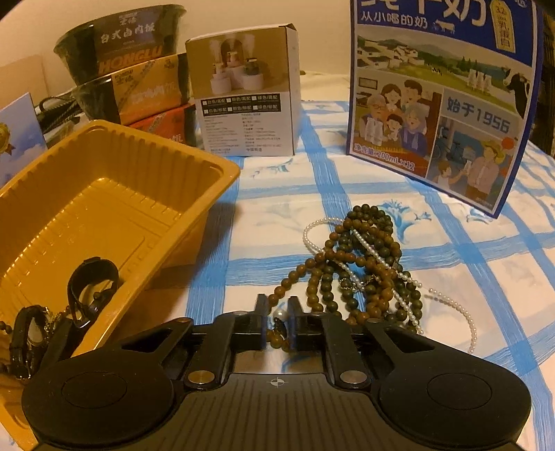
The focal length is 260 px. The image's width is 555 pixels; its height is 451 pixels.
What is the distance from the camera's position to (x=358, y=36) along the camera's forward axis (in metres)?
0.225

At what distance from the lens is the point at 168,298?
0.182 m

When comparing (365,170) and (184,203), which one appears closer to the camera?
(184,203)

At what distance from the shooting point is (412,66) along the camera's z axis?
0.207 meters

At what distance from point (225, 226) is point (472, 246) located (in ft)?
0.790

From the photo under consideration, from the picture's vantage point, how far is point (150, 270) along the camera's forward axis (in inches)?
5.51

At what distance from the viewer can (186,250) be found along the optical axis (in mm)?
219

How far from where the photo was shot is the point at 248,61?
0.849 ft

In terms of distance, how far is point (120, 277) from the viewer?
19.4cm

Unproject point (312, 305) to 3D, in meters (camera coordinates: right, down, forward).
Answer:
(0.024, 0.044, 0.169)

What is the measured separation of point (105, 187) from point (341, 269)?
0.271 meters

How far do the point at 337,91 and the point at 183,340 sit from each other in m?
0.794

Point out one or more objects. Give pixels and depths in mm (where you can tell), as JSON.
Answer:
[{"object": "dark blue milk box", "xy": [443, 103], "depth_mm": 209}, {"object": "thin white pearl strand", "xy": [459, 306]}, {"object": "yellow tray", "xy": [114, 194], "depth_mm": 250}, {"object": "blue-checked cloth", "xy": [451, 243], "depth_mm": 202}]

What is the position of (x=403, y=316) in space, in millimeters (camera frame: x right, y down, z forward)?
(79, 48, 144)

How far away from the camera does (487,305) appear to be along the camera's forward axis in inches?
5.89

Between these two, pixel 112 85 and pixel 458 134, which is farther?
pixel 112 85

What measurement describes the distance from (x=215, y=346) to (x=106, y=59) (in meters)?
0.371

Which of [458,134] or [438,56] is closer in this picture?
[438,56]
